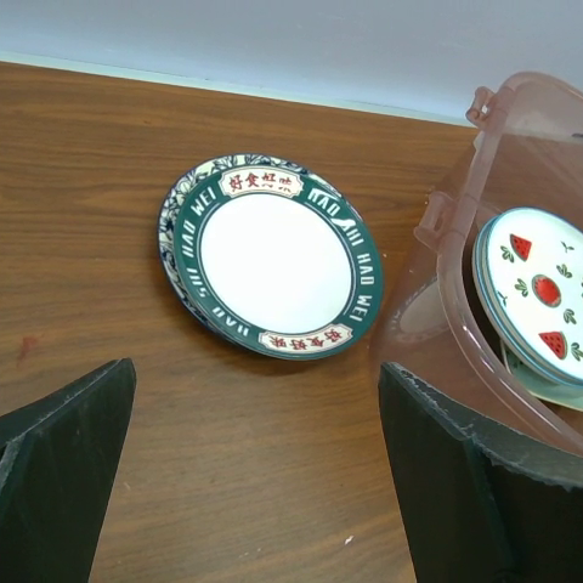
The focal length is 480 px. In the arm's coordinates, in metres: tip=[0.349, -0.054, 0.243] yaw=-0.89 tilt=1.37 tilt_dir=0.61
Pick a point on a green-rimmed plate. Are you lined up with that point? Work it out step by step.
Green-rimmed plate: at (277, 255)
Where the gripper would land if lowered vertically: (162, 480)
Offset right in the image ≈ 0.083 m
Offset up in the image ≈ 0.204 m
Image right, in the arm's axes = (cos(yaw), sin(yaw)) = (cos(-0.89), sin(-0.89)) = (0.629, -0.777)
Image up, in the arm's axes = (-sin(yaw), cos(yaw)) = (0.777, 0.629)
Move = offset right · image right + offset up · image up = 0.083 · (0.629, -0.777) + 0.204 · (0.777, 0.629) = (0.211, 0.064) m
Goal = tip + move = (0.349, -0.054) + (0.211, 0.064) = (0.560, 0.010) m
Length of the move = √(0.211² + 0.064²) = 0.220 m
Lined up (within 0.02 m)? 0.220 ≥ 0.02, so no
